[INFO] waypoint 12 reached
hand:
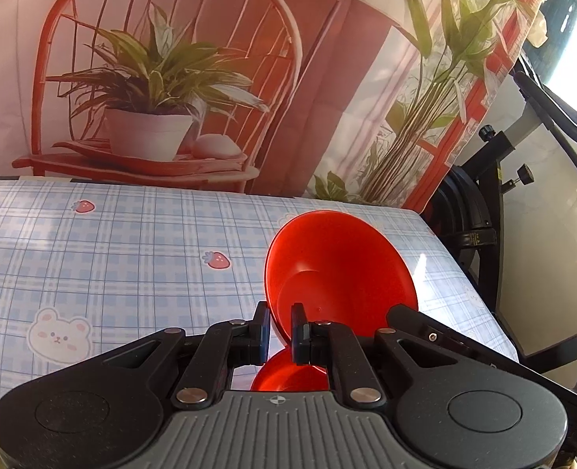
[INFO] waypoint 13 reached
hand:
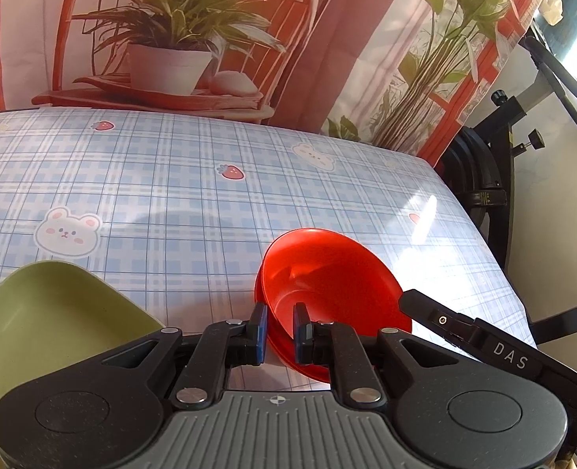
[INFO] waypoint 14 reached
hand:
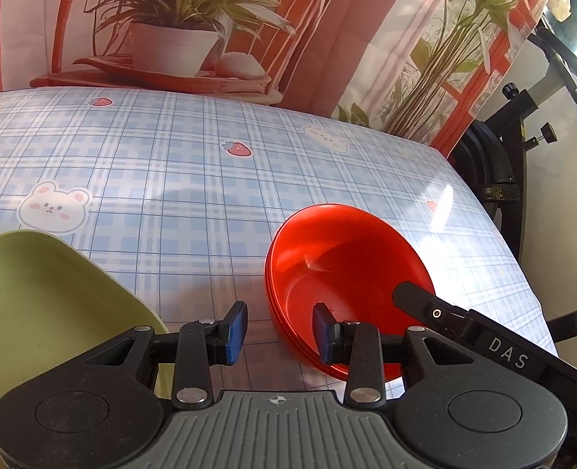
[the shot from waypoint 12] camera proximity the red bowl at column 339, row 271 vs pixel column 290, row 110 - the red bowl at column 339, row 271
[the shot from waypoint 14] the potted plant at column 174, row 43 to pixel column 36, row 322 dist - 0.417 meters
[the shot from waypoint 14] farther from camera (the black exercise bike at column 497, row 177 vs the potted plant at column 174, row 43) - the black exercise bike
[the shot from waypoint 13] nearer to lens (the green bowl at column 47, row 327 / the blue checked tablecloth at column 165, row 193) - the green bowl
